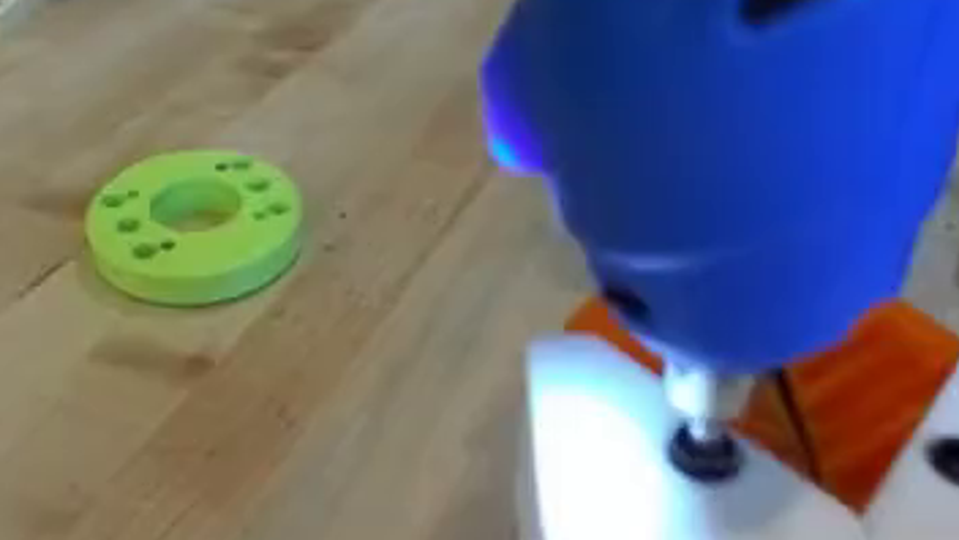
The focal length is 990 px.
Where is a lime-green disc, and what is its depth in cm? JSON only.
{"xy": [200, 214], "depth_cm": 44.2}
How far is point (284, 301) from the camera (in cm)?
41.1
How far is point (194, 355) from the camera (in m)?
0.382
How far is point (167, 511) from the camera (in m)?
0.327
